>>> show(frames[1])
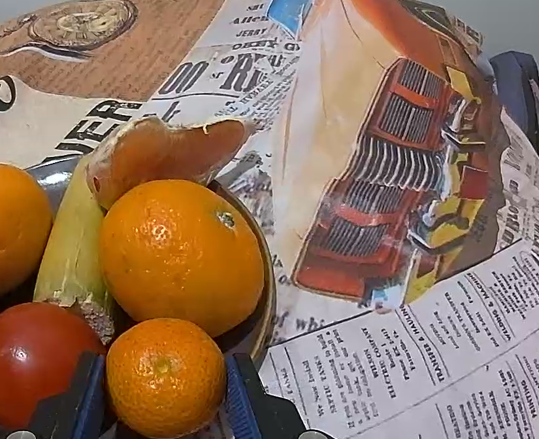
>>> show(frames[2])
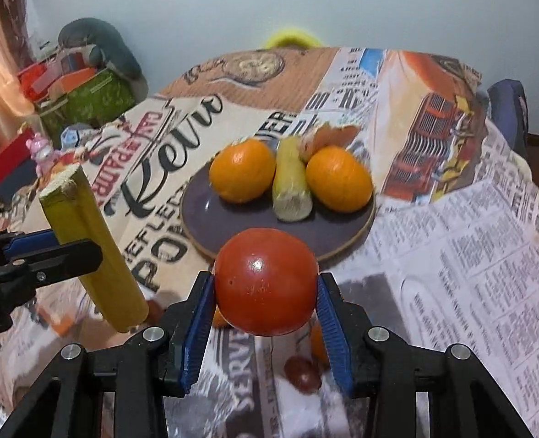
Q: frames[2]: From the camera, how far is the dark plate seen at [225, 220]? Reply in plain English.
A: Looking through the camera, the dark plate seen at [225, 220] is about 27.7 centimetres away.
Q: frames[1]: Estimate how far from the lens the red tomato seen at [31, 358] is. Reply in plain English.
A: As far as I can tell, the red tomato seen at [31, 358] is 10.2 centimetres from the camera.
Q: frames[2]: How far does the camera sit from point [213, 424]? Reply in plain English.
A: The photo places point [213, 424] at a depth of 15.0 centimetres.
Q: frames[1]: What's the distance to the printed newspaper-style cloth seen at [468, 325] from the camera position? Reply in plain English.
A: Relative to the camera, the printed newspaper-style cloth seen at [468, 325] sits at a depth of 16.4 centimetres.
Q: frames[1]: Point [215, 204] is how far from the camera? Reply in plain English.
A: The distance from the camera to point [215, 204] comes out to 14.3 centimetres.
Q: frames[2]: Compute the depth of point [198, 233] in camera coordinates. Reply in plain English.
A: The camera sees point [198, 233] at a depth of 25.3 centimetres.
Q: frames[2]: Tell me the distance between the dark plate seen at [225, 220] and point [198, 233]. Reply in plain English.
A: The real-world distance between the dark plate seen at [225, 220] and point [198, 233] is approximately 3.4 centimetres.
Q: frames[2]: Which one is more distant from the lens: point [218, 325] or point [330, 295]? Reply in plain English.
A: Between point [218, 325] and point [330, 295], the more distant from the lens is point [218, 325].
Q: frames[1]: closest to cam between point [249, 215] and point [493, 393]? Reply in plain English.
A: Of the two, point [249, 215] and point [493, 393], the one nearest the camera is point [493, 393].
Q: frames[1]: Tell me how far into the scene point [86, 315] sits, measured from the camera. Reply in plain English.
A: Point [86, 315] has a depth from the camera of 13.4 centimetres.
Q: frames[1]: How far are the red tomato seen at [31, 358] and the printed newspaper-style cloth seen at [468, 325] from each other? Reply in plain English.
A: The segment joining the red tomato seen at [31, 358] and the printed newspaper-style cloth seen at [468, 325] has a length of 17.5 centimetres.
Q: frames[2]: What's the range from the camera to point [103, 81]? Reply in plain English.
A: Relative to the camera, point [103, 81] sits at a depth of 124.0 centimetres.
